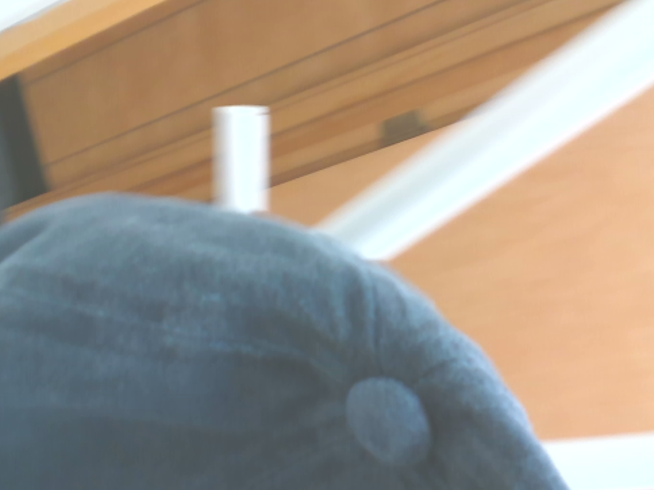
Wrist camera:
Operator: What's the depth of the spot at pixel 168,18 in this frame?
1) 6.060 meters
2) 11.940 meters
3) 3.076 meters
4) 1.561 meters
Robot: 4
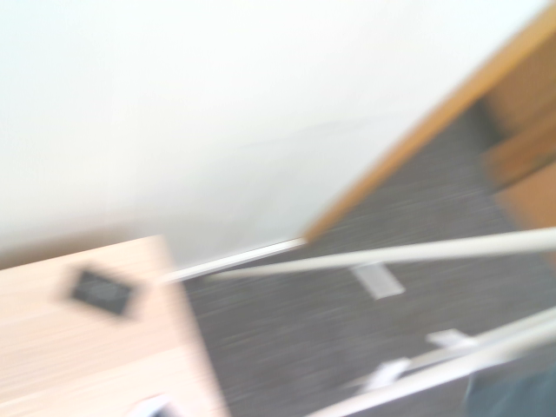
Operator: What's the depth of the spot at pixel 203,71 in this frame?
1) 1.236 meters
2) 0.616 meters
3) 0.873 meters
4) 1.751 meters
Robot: 2
